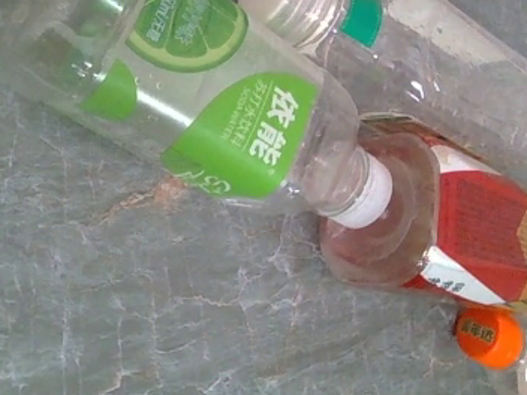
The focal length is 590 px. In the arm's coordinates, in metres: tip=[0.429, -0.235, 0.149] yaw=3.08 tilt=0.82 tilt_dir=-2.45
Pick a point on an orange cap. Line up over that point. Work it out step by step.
Orange cap: at (485, 337)
Going straight down, the gripper lands at: (7, 238)
Error right in the image ≈ 0.240 m
Error up in the image ≈ -0.071 m
Image right, in the arm's axes = (cos(yaw), sin(yaw)) = (cos(3.08), sin(3.08)) = (-0.998, 0.062)
Image up, in the arm's axes = (-sin(yaw), cos(yaw)) = (-0.062, -0.998)
Move = error right × image right + error up × image up = 0.240 × (-0.998, 0.062) + (-0.071) × (-0.062, -0.998) = (-0.235, 0.086) m
New position = tip + move = (0.429, -0.235) + (-0.235, 0.086) = (0.194, -0.149) m
Distance to move = √((-0.235)² + 0.086²) = 0.250 m
Lined up before the move (within 0.02 m)? 0.250 ≥ 0.02, so no
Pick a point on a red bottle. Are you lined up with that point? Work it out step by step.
Red bottle: at (470, 237)
Going straight down, the gripper lands at: (7, 238)
Error right in the image ≈ 0.164 m
Error up in the image ≈ -0.007 m
Image right, in the arm's axes = (cos(yaw), sin(yaw)) = (cos(3.08), sin(3.08)) = (-0.998, 0.062)
Image up, in the arm's axes = (-sin(yaw), cos(yaw)) = (-0.062, -0.998)
Move = error right × image right + error up × image up = 0.164 × (-0.998, 0.062) + (-0.007) × (-0.062, -0.998) = (-0.163, 0.017) m
New position = tip + move = (0.429, -0.235) + (-0.163, 0.017) = (0.266, -0.218) m
Distance to move = √((-0.163)² + 0.017²) = 0.164 m
Lined up (within 0.02 m)? 0.164 ≥ 0.02, so no
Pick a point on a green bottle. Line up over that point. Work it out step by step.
Green bottle: at (169, 95)
Going straight down, the gripper lands at: (7, 238)
Error right in the image ≈ 0.031 m
Error up in the image ≈ 0.046 m
Image right, in the arm's axes = (cos(yaw), sin(yaw)) = (cos(3.08), sin(3.08)) = (-0.998, 0.062)
Image up, in the arm's axes = (-sin(yaw), cos(yaw)) = (-0.062, -0.998)
Move = error right × image right + error up × image up = 0.031 × (-0.998, 0.062) + 0.046 × (-0.062, -0.998) = (-0.034, -0.044) m
New position = tip + move = (0.429, -0.235) + (-0.034, -0.044) = (0.395, -0.279) m
Distance to move = √((-0.034)² + (-0.044)²) = 0.056 m
Lined up before the move (within 0.02 m)? 0.056 ≥ 0.02, so no
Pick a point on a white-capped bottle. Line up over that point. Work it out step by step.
White-capped bottle: at (407, 42)
Going straight down, the gripper lands at: (7, 238)
Error right in the image ≈ 0.145 m
Error up in the image ≈ 0.073 m
Image right, in the arm's axes = (cos(yaw), sin(yaw)) = (cos(3.08), sin(3.08)) = (-0.998, 0.062)
Image up, in the arm's axes = (-sin(yaw), cos(yaw)) = (-0.062, -0.998)
Move = error right × image right + error up × image up = 0.145 × (-0.998, 0.062) + 0.073 × (-0.062, -0.998) = (-0.149, -0.064) m
New position = tip + move = (0.429, -0.235) + (-0.149, -0.064) = (0.280, -0.299) m
Distance to move = √((-0.149)² + (-0.064)²) = 0.162 m
Lined up before the move (within 0.02 m)? 0.162 ≥ 0.02, so no
